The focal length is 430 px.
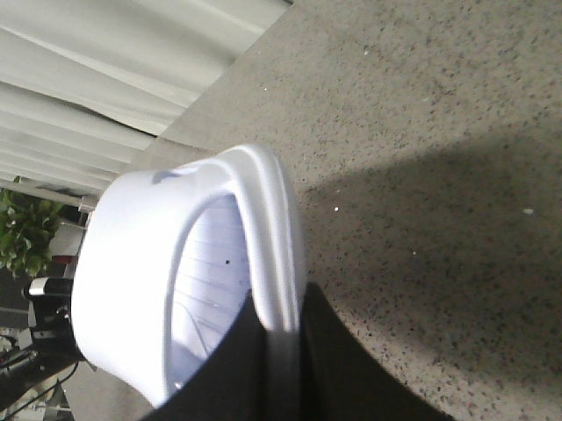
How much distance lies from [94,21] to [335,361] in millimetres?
688

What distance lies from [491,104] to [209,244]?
0.165m

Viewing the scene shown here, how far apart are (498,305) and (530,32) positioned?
13.9cm

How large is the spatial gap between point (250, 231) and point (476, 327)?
0.149 metres

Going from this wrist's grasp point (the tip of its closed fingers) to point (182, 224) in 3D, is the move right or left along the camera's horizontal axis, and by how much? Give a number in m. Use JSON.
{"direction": "left", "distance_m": 0.031}

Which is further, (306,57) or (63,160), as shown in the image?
(63,160)

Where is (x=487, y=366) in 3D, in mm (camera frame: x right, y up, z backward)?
(90, -73, -192)

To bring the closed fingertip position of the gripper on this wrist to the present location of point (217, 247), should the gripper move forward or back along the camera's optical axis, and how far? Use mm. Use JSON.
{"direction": "forward", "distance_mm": 57}

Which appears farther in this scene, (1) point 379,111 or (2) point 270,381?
(1) point 379,111

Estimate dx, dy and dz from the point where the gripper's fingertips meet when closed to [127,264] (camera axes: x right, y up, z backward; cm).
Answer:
(-5.1, 1.2, -2.2)

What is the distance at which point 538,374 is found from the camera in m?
0.173

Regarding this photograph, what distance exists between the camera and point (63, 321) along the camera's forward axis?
507 mm

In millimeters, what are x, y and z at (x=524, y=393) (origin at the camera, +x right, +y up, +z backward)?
(97, -78, -176)

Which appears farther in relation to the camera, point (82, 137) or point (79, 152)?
point (79, 152)

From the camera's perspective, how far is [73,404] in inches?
38.10

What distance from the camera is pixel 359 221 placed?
29.5 centimetres

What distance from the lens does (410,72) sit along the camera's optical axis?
0.294 meters

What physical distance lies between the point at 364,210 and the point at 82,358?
17.05 inches

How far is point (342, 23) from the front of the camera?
1.296ft

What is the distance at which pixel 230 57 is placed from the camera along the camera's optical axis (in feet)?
2.173

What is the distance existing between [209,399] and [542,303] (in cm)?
16.4

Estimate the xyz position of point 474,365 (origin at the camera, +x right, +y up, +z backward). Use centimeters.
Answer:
(8.6, -7.5, -19.7)

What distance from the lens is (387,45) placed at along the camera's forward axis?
32.4cm

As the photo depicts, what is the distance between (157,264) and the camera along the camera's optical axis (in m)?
0.128

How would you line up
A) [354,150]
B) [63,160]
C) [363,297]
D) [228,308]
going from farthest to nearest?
[63,160], [354,150], [363,297], [228,308]

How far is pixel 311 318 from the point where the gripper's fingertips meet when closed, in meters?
0.027

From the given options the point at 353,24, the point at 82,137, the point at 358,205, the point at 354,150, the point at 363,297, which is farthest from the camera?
the point at 82,137
